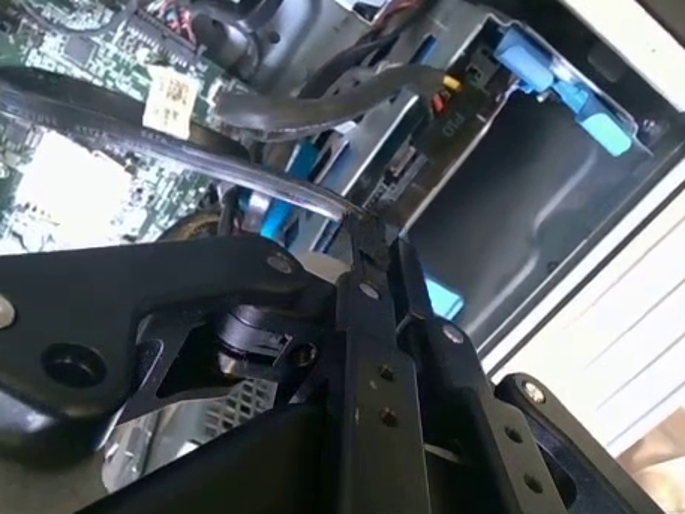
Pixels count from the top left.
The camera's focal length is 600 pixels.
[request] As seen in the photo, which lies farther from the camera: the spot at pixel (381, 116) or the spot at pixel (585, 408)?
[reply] the spot at pixel (585, 408)
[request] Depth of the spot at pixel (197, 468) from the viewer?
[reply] roughly 6.9cm
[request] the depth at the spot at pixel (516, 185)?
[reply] roughly 23.9cm
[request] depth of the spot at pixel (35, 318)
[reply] roughly 7.2cm
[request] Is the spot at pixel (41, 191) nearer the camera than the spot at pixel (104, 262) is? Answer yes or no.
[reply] no
